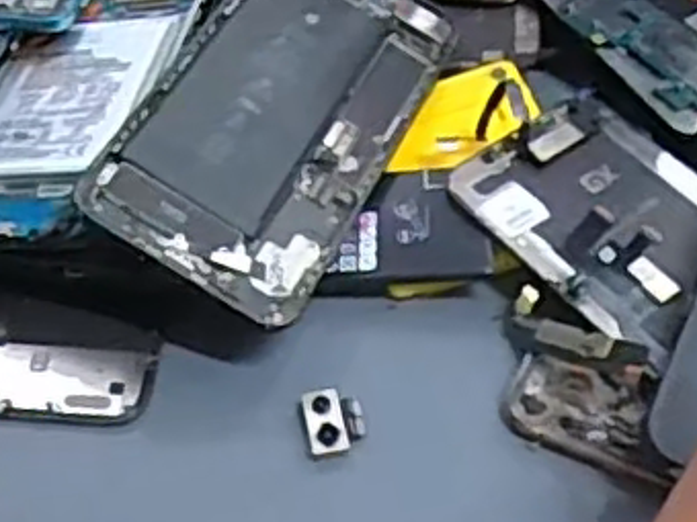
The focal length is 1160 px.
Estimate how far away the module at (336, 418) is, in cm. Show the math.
Edge pixels: (324, 388), (339, 454)
Real size ≈ 2.0 cm
Size in pixels = sqrt((339 - 324)^2 + (454 - 388)^2) = 68 px
Depth = focal length * real size / size in pixels = 1160 * 2.0 / 68 = 34.1 cm
